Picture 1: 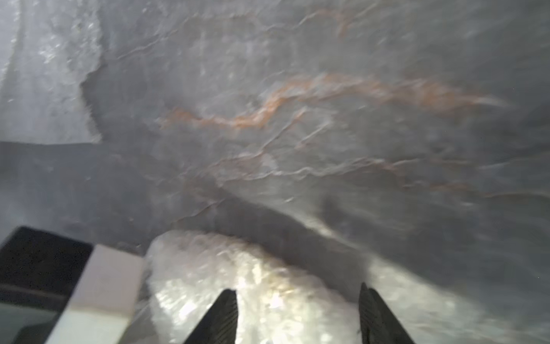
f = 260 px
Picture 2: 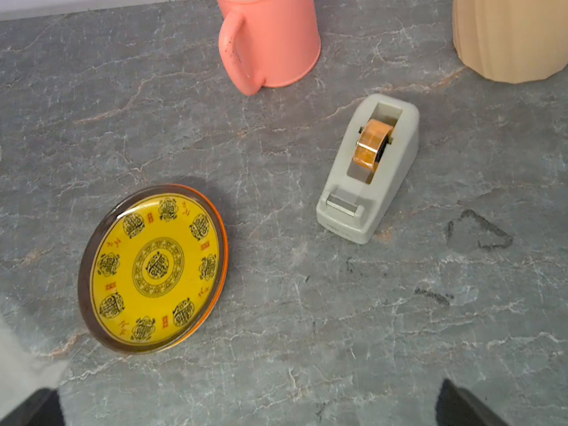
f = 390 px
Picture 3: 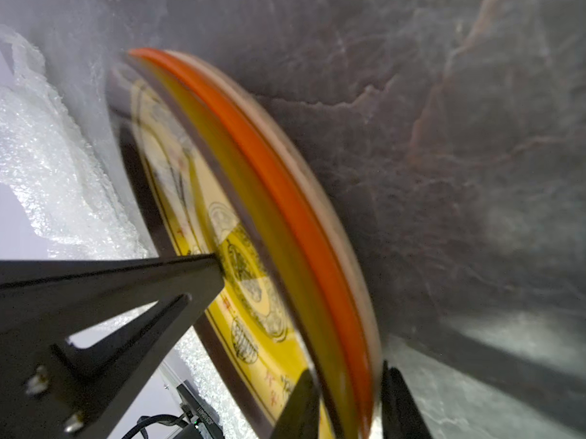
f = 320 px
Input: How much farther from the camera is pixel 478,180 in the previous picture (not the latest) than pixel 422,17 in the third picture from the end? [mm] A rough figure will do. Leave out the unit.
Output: 270
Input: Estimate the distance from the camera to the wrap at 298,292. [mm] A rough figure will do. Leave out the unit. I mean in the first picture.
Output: 127
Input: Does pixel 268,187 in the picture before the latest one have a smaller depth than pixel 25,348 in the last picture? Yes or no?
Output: no
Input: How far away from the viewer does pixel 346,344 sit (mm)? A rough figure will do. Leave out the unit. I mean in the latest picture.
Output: 74
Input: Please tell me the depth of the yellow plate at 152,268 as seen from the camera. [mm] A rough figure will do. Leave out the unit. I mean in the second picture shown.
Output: 366
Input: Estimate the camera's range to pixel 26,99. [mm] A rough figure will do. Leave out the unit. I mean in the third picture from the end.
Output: 219
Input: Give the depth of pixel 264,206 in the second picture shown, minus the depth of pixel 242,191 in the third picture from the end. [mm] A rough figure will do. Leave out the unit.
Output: 246
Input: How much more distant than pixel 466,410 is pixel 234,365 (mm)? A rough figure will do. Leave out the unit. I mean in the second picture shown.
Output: 247
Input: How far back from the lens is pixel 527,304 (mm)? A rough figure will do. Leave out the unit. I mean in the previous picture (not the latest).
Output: 324
